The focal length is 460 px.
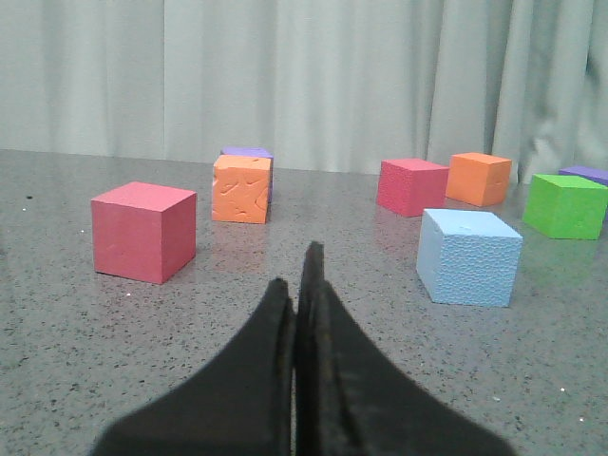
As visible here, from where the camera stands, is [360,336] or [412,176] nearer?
[360,336]

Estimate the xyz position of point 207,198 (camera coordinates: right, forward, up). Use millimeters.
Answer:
(-123, 591, 11)

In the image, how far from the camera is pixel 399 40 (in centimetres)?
73.0

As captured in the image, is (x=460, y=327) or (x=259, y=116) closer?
(x=460, y=327)

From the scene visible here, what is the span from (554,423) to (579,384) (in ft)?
0.15

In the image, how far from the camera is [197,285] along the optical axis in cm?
36.5

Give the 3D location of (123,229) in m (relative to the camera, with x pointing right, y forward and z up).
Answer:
(-0.138, 0.355, -0.017)

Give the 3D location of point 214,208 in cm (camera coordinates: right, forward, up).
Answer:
(-9.8, 50.3, -0.2)

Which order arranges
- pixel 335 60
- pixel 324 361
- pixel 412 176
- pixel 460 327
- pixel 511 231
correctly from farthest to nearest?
1. pixel 335 60
2. pixel 412 176
3. pixel 511 231
4. pixel 460 327
5. pixel 324 361

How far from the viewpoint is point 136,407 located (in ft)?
0.78

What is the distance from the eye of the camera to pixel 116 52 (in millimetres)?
736

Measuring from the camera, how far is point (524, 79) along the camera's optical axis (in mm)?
747

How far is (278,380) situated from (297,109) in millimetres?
706

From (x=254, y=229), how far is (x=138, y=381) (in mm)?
252

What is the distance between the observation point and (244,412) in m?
0.06

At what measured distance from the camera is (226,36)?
727mm

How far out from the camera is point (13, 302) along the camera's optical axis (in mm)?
323

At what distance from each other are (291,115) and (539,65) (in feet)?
1.35

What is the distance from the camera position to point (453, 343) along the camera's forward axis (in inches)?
12.33

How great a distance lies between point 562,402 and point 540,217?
0.33 m

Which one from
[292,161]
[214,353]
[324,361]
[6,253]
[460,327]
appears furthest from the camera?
[292,161]

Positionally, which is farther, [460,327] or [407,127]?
[407,127]

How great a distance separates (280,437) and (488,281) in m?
0.33
